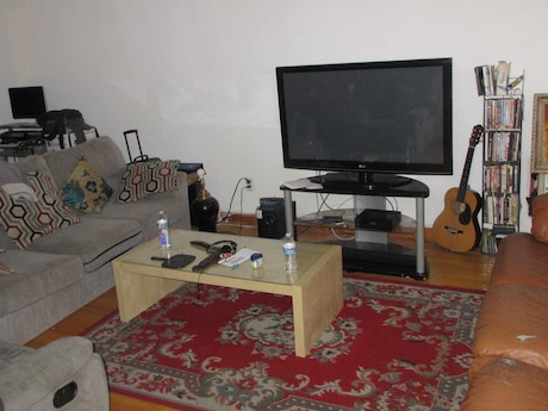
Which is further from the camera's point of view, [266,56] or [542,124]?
[266,56]

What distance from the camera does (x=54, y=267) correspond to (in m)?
3.15

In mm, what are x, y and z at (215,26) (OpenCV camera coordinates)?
(-488, -1479, 4565)

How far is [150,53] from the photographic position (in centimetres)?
490

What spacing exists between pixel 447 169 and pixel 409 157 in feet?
0.86

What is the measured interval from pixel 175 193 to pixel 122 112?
134cm

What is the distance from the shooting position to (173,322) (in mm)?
3290

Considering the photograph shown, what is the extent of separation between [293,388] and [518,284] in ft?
3.63

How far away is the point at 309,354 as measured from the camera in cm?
285

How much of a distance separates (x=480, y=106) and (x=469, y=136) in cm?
22

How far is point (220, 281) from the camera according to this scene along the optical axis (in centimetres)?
293

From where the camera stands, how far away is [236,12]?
444 cm

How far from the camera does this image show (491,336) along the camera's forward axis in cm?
210

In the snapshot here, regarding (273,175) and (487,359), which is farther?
(273,175)

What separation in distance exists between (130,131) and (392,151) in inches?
96.0

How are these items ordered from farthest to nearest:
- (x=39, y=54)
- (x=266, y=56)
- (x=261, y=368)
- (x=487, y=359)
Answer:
(x=39, y=54) → (x=266, y=56) → (x=261, y=368) → (x=487, y=359)

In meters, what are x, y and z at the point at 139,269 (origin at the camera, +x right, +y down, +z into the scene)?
(-0.75, 0.36, 3.17)

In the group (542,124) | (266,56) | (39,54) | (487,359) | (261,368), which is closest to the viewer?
(487,359)

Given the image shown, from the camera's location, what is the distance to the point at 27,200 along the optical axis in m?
3.65

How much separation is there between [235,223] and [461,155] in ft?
6.68

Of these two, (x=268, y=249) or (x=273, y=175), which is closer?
(x=268, y=249)

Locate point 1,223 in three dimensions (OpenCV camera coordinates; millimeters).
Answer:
(-1678, 109, 3450)

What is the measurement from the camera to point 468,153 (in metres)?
3.80
